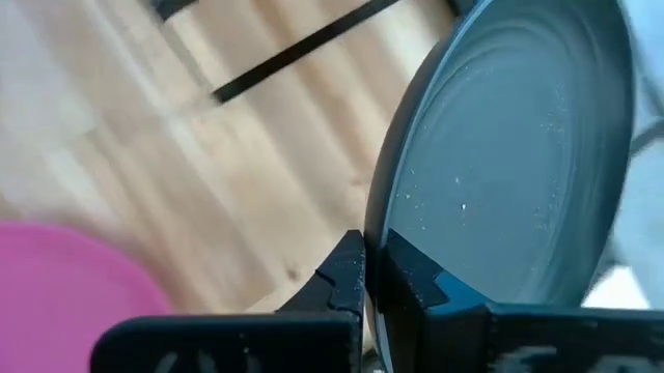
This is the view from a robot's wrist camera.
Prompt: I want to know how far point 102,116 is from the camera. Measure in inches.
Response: 9.4 in

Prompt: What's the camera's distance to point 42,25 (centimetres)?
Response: 22.9 cm

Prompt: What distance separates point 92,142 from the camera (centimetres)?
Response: 23.7 cm

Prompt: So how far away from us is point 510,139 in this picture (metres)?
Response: 0.144 m

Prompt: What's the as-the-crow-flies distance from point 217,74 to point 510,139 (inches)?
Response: 8.3 in

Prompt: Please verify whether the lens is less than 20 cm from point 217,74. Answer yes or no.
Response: No

